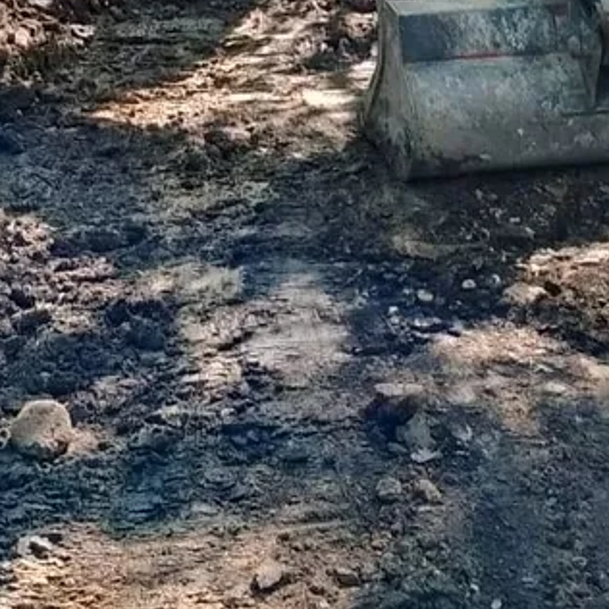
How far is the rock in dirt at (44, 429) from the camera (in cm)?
359.6
